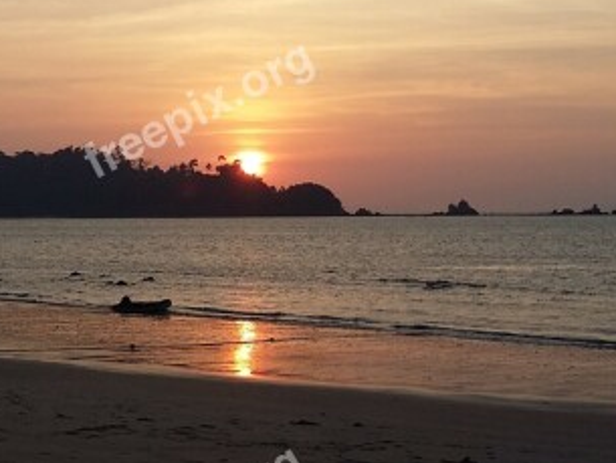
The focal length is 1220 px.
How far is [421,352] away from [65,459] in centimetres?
2006

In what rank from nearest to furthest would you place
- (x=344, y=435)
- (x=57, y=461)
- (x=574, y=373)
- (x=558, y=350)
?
(x=57, y=461) → (x=344, y=435) → (x=574, y=373) → (x=558, y=350)

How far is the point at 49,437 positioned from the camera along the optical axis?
16.1 meters

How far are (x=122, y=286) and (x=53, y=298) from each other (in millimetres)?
11629

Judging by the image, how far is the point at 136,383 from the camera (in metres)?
24.3

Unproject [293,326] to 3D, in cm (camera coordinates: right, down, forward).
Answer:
(-52, 335, 4340)

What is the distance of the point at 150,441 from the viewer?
53.2 feet

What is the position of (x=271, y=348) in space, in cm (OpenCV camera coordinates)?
(-104, 329, 3451)

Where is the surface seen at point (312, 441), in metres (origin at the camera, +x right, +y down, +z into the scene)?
(0.04, 2.87, 16.90)

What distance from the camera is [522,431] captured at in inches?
745

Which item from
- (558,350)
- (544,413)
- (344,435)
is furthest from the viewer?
(558,350)

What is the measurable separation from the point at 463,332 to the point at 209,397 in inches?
807

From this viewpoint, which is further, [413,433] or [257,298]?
[257,298]

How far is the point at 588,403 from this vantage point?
76.4ft

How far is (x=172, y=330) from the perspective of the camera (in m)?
40.2

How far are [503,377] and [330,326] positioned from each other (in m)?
16.0

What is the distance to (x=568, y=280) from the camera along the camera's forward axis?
265 ft

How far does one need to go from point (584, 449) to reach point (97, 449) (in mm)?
6798

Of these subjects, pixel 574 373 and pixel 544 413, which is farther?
pixel 574 373

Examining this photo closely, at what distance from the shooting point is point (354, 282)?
255ft

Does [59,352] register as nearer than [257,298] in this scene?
Yes

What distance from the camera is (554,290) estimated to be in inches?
2748

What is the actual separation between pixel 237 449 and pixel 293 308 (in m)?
38.1
